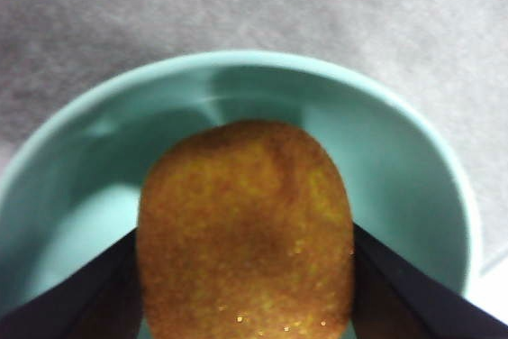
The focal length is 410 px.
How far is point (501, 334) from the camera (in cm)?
6.8
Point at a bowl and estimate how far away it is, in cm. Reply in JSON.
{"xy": [65, 200], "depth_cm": 12.2}
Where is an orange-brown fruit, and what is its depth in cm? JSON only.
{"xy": [245, 236], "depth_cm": 8.9}
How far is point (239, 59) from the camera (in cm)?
8.8
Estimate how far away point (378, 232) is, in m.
0.139
